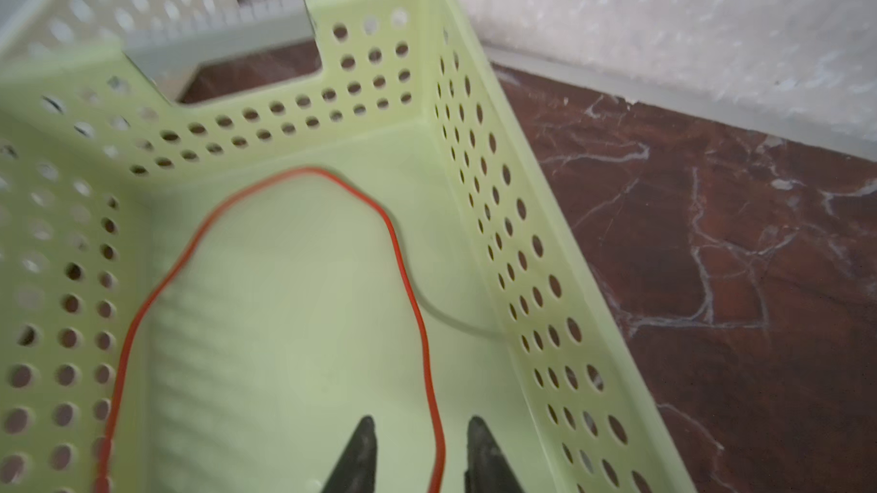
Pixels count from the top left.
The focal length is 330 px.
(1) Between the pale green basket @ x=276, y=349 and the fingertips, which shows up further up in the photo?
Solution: the pale green basket @ x=276, y=349
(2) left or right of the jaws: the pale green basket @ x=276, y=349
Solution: left
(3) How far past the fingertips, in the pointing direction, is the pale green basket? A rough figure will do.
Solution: around 3 inches
